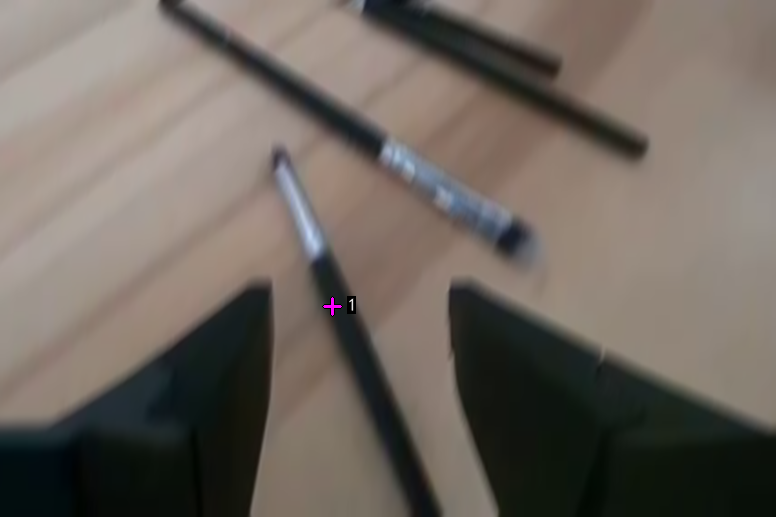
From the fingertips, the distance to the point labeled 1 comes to 1.3 inches.
